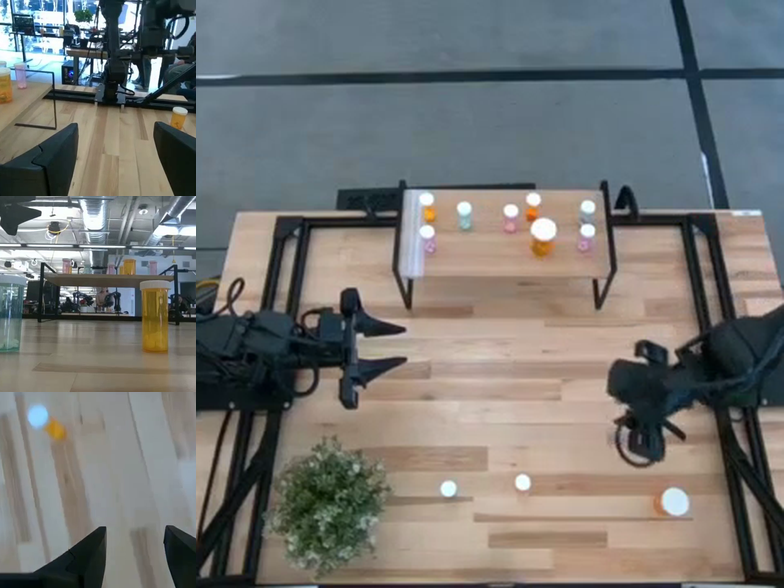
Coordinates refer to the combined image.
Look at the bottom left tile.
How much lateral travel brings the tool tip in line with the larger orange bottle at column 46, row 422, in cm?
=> My estimate is 9.9 cm to the left.
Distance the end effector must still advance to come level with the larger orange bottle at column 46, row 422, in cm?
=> It's 16.1 cm.
